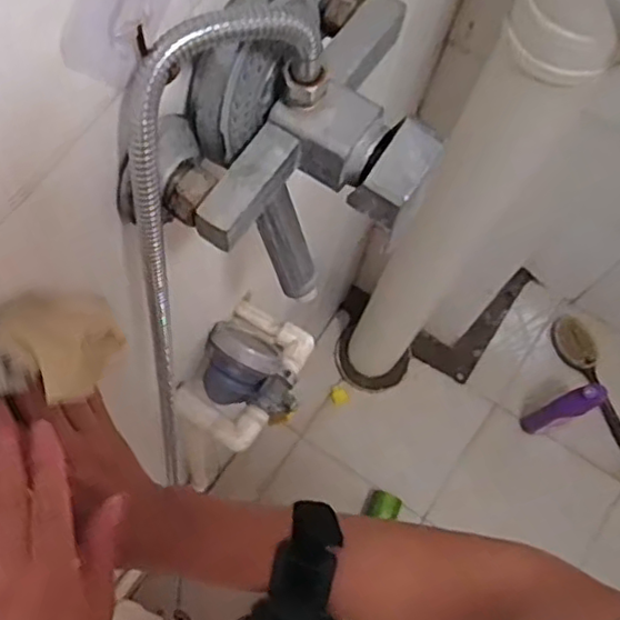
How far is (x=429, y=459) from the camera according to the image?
151.1cm

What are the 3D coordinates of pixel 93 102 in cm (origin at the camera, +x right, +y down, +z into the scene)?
(-9.5, -9.0, 30.4)

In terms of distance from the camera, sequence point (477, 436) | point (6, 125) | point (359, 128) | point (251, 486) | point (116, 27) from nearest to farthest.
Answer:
point (6, 125) < point (116, 27) < point (359, 128) < point (251, 486) < point (477, 436)

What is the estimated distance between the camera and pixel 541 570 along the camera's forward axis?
38.9 cm

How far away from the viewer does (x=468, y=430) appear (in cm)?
160.8

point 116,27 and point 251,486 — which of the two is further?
point 251,486

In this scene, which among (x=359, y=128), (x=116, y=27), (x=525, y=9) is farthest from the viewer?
(x=525, y=9)

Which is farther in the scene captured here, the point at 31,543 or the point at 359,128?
the point at 359,128

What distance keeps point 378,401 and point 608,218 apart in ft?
1.90

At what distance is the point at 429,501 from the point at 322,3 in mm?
1235

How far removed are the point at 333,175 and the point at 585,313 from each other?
1497 millimetres

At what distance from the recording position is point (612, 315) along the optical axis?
170.8 cm

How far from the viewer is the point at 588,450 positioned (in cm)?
159.4

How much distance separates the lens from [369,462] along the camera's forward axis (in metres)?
1.48

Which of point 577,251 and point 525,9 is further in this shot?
point 577,251

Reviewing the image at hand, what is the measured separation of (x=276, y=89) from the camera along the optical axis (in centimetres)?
37.8

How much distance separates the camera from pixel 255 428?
2.359 feet

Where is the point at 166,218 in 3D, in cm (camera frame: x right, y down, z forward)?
(-7.9, -4.9, 37.8)

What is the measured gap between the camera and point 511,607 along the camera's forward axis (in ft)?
1.27

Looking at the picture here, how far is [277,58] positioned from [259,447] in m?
1.14

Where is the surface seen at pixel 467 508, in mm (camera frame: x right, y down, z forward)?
(284, 365, 1277)

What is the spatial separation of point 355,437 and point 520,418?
0.40 m

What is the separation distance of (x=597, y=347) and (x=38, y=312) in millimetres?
1595
